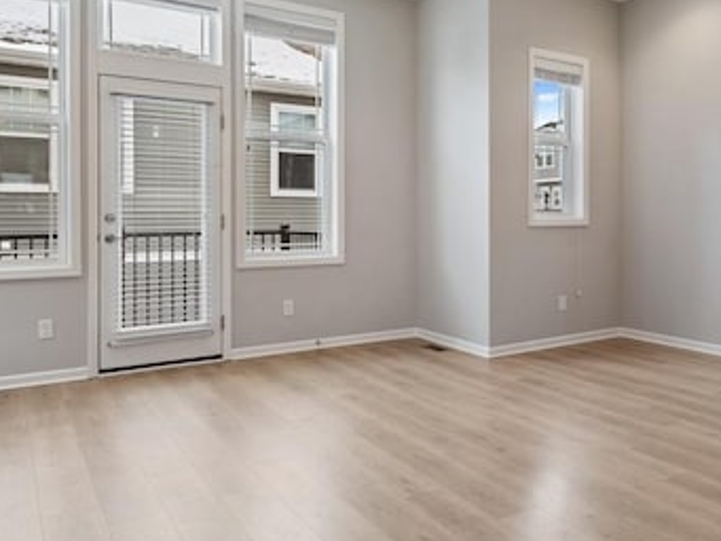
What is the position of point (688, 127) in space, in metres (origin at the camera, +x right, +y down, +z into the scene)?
(2.78, -1.20, 4.96)

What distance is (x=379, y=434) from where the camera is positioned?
3.44m

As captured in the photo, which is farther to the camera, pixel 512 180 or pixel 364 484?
pixel 512 180

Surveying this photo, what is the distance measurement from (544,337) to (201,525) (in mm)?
3556

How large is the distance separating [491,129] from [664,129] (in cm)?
162

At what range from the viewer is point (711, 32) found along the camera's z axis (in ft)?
15.4

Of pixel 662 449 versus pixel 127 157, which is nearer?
pixel 662 449

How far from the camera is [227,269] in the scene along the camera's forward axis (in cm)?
525

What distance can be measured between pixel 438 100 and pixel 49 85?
294 centimetres

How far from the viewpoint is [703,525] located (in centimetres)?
225

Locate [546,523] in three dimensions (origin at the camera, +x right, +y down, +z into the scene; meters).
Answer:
(0.69, 0.92, 2.36)

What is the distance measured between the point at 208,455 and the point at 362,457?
0.73 metres

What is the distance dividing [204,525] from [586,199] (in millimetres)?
4183

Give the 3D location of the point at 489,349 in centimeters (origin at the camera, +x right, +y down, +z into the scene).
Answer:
(105, 63, 509)

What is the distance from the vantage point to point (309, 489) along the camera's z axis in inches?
110

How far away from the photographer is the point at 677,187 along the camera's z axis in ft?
16.8

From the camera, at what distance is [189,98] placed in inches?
198

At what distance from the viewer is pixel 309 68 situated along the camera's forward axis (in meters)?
5.54

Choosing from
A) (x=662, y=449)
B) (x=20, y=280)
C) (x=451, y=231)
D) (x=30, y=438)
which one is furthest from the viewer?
(x=451, y=231)

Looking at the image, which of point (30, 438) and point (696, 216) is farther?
point (696, 216)

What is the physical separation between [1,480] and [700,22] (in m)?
5.48

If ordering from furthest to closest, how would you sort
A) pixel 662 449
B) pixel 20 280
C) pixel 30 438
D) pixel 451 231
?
pixel 451 231, pixel 20 280, pixel 30 438, pixel 662 449

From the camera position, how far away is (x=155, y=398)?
4.32 meters
